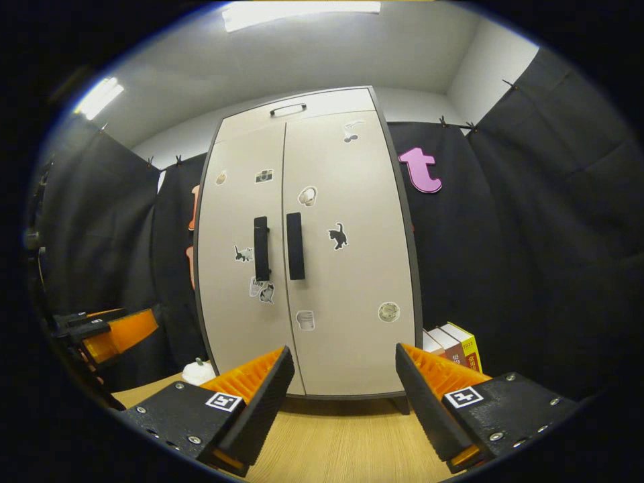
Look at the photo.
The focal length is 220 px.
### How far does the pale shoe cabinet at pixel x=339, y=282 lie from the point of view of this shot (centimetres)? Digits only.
42

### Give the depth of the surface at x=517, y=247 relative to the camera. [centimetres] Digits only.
62

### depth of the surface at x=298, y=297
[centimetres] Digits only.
43

